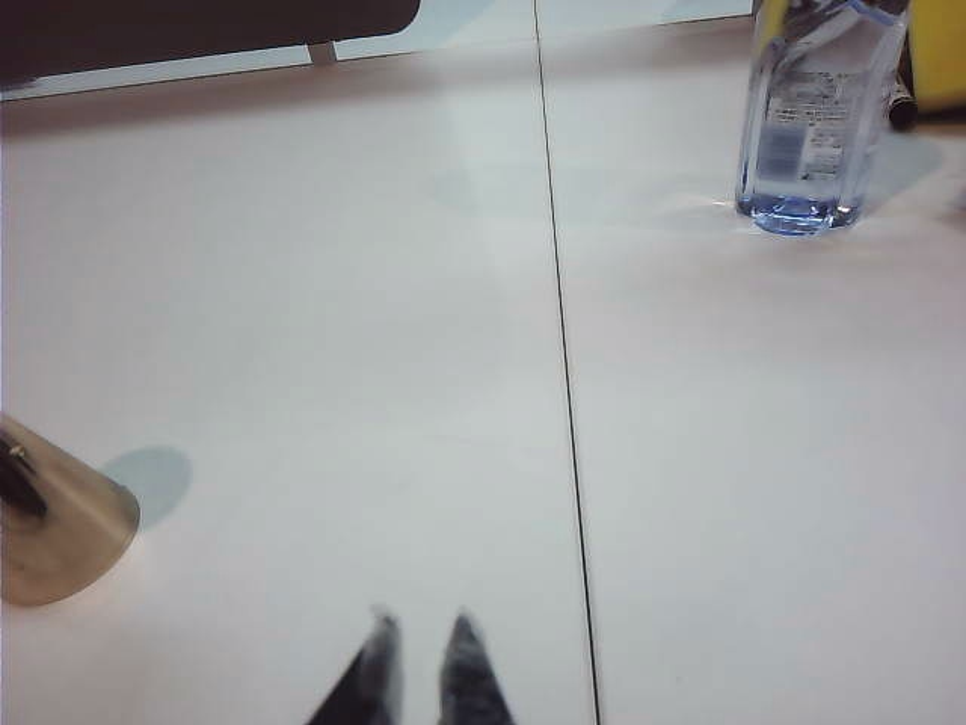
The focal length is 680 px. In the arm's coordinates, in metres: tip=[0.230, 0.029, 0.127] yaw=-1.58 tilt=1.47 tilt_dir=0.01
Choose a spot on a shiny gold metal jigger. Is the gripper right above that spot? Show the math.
Shiny gold metal jigger: at (68, 524)
Going straight down, the gripper lands: below the image
Offset right in the image ≈ -0.149 m
Offset up in the image ≈ 0.094 m
Image right, in the arm's axes = (cos(yaw), sin(yaw)) = (cos(-1.58), sin(-1.58)) = (-0.009, -1.000)
Image up, in the arm's axes = (-sin(yaw), cos(yaw)) = (1.000, -0.009)
Move = offset right × image right + offset up × image up = -0.149 × (-0.009, -1.000) + 0.094 × (1.000, -0.009) = (0.095, 0.148) m
Goal = tip + move = (0.230, 0.029) + (0.095, 0.148) = (0.325, 0.177) m
Distance to move = √(0.095² + 0.148²) = 0.176 m
Lined up (within 0.02 m)? 0.176 ≥ 0.02, so no
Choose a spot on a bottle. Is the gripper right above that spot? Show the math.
Bottle: at (826, 53)
Going straight down, the gripper lands: below the image
Offset right in the image ≈ 0.146 m
Offset up in the image ≈ 0.264 m
Image right, in the arm's axes = (cos(yaw), sin(yaw)) = (cos(-1.58), sin(-1.58)) = (-0.009, -1.000)
Image up, in the arm's axes = (-sin(yaw), cos(yaw)) = (1.000, -0.009)
Move = offset right × image right + offset up × image up = 0.146 × (-0.009, -1.000) + 0.264 × (1.000, -0.009) = (0.263, -0.148) m
Goal = tip + move = (0.230, 0.029) + (0.263, -0.148) = (0.493, -0.119) m
Distance to move = √(0.263² + (-0.148)²) = 0.302 m
Lined up (within 0.02 m)? 0.302 ≥ 0.02, so no
